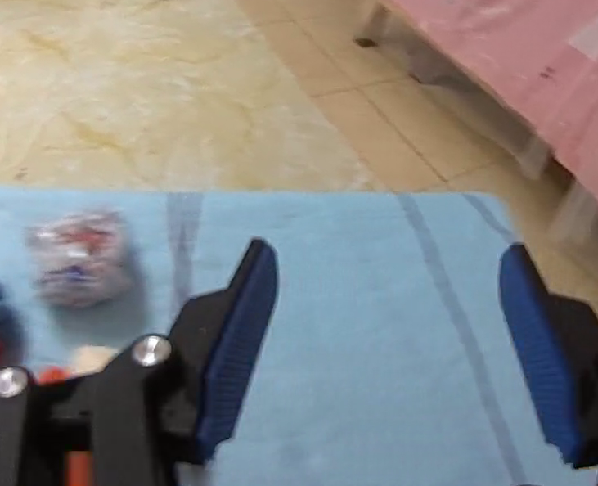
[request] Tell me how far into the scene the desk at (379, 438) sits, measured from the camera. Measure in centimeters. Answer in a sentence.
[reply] I'd estimate 26.1 centimetres.
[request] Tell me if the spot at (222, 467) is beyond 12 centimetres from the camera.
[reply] yes
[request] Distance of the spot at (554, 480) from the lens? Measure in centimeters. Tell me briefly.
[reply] Roughly 24.6 centimetres.
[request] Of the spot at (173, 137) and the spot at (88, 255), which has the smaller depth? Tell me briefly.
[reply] Should be the spot at (88, 255).
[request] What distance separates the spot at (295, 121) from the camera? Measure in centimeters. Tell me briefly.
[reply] Roughly 157.9 centimetres from the viewpoint.
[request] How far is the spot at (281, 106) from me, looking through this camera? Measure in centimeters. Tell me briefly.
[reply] Around 161.4 centimetres.
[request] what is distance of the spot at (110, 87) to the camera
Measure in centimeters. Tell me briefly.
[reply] Approximately 154.3 centimetres.
